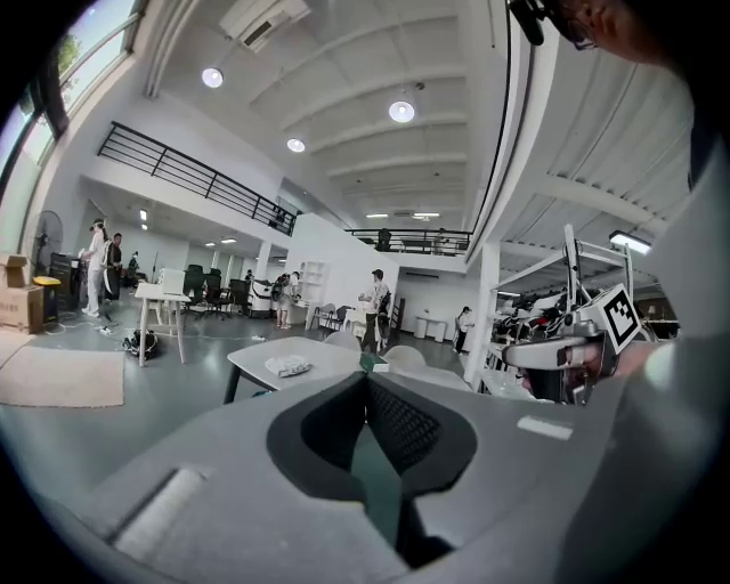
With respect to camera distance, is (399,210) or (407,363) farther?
(399,210)

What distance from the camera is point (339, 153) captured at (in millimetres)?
5741

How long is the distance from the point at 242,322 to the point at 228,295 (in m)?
0.932

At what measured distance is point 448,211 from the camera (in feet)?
26.486

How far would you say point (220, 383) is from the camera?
52.67 inches

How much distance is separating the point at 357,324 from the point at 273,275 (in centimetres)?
726.6

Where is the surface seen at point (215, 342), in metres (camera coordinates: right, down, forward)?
(-2.421, 0.894, 2.205)

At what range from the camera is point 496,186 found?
5.413 feet

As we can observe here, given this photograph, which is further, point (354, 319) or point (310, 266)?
point (310, 266)

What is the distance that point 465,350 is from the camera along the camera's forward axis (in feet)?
17.523

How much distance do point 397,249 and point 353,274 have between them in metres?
2.705

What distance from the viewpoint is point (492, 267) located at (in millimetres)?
2555

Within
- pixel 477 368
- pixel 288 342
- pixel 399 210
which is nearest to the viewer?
pixel 288 342

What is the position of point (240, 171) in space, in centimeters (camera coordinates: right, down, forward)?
(-375.5, -352.8, 393.6)

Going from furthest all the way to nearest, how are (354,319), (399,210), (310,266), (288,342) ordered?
(399,210) > (310,266) > (354,319) > (288,342)

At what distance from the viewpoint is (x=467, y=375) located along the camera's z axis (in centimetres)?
257.5

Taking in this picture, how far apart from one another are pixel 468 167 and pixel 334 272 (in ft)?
20.216

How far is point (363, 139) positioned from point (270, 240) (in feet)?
15.793

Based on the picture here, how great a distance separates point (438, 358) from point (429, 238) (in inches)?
166.51

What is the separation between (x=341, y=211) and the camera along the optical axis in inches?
341.56

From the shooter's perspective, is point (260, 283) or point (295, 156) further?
point (295, 156)

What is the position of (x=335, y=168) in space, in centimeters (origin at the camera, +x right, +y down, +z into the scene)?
(-123.3, -523.7, 657.7)

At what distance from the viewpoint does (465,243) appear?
5.432m
